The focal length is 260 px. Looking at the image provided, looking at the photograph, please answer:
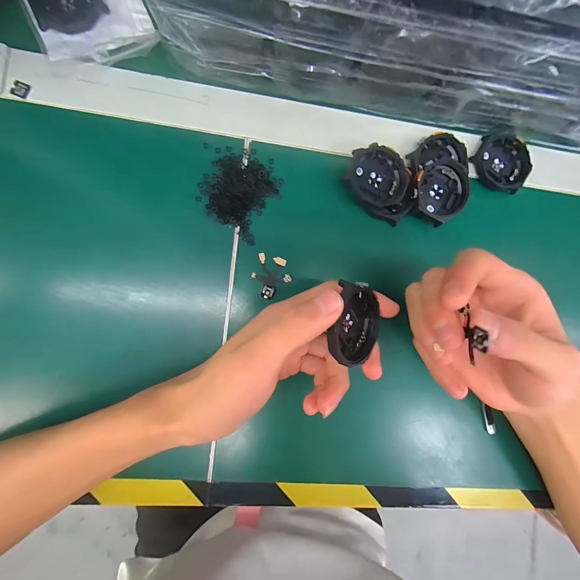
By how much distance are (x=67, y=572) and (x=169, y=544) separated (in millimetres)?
951

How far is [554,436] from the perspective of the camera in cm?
19.1

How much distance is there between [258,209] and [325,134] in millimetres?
100

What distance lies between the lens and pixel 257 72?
20.9 centimetres

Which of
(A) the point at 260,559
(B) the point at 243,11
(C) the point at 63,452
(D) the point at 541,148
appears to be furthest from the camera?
(A) the point at 260,559

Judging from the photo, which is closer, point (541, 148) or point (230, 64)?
point (230, 64)

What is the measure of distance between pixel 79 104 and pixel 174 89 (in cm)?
7.3

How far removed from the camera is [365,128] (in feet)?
0.78

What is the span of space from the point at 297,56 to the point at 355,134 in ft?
0.25

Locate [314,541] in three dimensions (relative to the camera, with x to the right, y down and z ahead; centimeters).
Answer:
(3.1, 31.8, 32.8)

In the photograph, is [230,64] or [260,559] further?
[260,559]

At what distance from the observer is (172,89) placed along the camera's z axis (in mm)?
211

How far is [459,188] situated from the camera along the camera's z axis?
0.23 m

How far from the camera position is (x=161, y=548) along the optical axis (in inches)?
14.62

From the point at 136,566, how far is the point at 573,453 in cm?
51.7

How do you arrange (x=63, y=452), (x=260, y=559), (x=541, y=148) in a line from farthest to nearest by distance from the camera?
1. (x=260, y=559)
2. (x=541, y=148)
3. (x=63, y=452)

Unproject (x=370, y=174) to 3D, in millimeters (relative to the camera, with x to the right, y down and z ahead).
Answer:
(68, -97, 219)

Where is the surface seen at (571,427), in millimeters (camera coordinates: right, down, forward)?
(197, 96, 182)

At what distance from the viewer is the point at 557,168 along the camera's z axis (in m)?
0.26

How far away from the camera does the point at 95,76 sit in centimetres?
20.4

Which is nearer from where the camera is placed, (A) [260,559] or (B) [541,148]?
(B) [541,148]

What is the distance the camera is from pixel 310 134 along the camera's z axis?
0.791 ft

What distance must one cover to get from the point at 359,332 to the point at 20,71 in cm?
32.0
